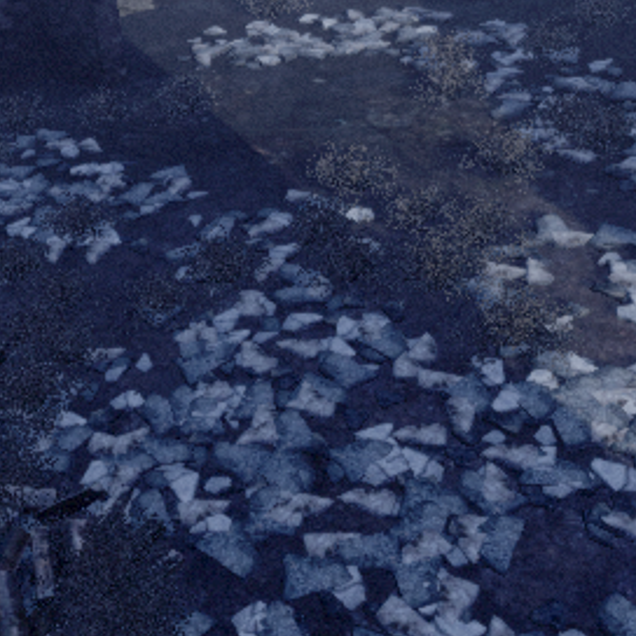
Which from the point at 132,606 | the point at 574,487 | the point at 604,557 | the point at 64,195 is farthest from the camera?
the point at 64,195

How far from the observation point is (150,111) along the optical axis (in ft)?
46.2

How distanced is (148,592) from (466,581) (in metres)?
2.68

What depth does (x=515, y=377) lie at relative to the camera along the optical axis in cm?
848

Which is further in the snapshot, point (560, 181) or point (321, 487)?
point (560, 181)

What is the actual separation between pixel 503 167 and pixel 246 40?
684 cm

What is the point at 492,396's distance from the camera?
8.13m

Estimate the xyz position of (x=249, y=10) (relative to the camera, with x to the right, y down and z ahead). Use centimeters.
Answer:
(-166, -628, 1748)

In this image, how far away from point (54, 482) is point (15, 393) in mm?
1150

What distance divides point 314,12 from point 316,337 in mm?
10732

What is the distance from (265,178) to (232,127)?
1.90 meters

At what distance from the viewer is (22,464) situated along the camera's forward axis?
284 inches

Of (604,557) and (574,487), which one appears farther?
(574,487)

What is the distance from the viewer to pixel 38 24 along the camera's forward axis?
14803 mm

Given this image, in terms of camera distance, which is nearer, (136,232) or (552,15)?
(136,232)

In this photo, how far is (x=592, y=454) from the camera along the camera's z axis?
7.61 m

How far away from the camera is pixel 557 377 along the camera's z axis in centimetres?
839

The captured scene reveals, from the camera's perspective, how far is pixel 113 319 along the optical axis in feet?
30.5

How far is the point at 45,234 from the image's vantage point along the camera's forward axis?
10.7 meters

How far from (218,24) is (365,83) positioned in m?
4.51

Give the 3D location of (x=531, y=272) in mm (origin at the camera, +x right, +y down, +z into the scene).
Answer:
(2460, -418, 9854)

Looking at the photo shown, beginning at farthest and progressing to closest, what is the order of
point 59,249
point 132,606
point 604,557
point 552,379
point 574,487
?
point 59,249 → point 552,379 → point 574,487 → point 604,557 → point 132,606

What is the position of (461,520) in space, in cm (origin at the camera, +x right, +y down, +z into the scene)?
(126, 186, 682)
